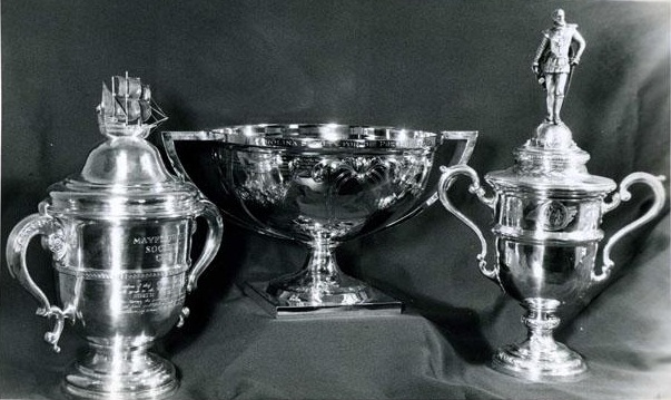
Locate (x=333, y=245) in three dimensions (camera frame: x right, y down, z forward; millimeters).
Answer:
(-4, 78, 1650)

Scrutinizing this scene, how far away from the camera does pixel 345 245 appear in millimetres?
1863

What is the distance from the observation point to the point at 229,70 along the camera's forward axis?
1766 millimetres

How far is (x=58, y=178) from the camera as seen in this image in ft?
5.49

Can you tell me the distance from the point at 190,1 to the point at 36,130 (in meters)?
0.35

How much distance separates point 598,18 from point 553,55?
36cm

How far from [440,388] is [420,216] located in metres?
0.50

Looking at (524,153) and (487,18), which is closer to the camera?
(524,153)

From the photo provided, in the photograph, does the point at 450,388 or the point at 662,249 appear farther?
the point at 662,249

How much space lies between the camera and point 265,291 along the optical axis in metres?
1.64

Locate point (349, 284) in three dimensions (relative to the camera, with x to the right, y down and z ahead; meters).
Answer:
(0.02, 0.14, 1.63)

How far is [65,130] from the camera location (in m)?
1.67

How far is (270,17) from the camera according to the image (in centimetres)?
176

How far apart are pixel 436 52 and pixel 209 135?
504 millimetres

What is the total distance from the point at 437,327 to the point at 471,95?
1.52ft

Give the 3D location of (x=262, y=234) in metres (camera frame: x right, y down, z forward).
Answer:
(-0.14, 0.06, 1.80)

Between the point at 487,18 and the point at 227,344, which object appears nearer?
the point at 227,344

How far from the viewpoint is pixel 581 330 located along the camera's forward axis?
5.92 ft

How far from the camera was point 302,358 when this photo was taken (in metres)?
1.48

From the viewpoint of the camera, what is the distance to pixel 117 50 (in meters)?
1.68

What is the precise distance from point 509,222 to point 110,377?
0.66 metres
